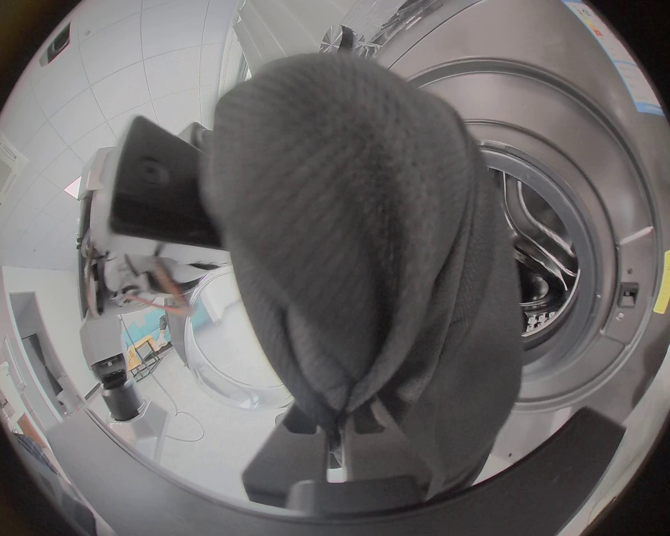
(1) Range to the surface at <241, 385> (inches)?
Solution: Around 13.4 in.
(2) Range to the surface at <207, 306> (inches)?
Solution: Around 12.3 in.
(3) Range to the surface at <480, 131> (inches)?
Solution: Around 4.0 in.
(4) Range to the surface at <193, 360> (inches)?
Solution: Around 10.5 in.
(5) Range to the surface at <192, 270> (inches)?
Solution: Around 2.9 in.
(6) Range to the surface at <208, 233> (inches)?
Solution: Around 2.4 in.
